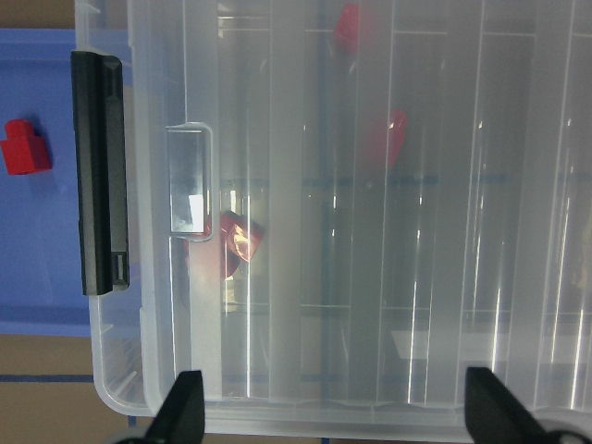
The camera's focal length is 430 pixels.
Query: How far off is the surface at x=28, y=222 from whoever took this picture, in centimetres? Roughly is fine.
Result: 50 cm
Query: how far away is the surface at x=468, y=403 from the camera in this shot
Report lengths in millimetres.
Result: 144 mm
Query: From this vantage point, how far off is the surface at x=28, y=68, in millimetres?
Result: 471 mm
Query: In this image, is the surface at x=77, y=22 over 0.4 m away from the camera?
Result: nope
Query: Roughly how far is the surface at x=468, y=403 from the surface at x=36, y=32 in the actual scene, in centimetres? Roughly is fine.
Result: 51 cm
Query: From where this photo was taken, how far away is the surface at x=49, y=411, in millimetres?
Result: 529 mm
